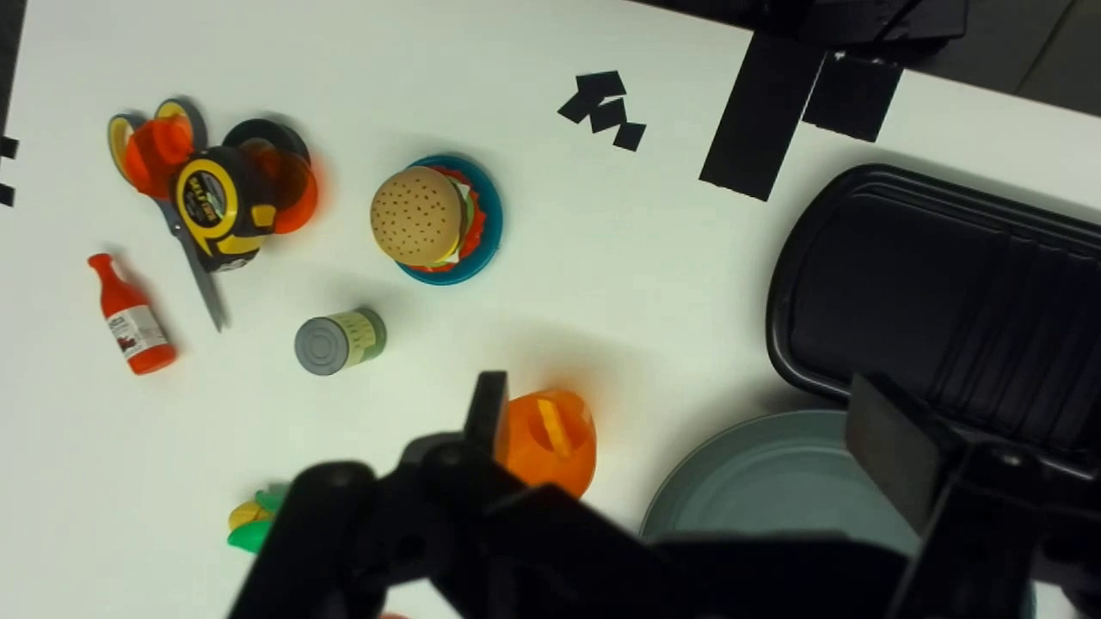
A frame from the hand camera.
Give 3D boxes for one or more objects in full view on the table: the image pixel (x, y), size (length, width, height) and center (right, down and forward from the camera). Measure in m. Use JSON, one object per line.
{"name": "small tin can", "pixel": [329, 345], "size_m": [0.043, 0.040, 0.062], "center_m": [-0.158, 0.023, 0.488]}
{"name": "red sauce bottle", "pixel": [126, 309], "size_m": [0.111, 0.027, 0.034], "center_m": [-0.358, 0.001, 0.545]}

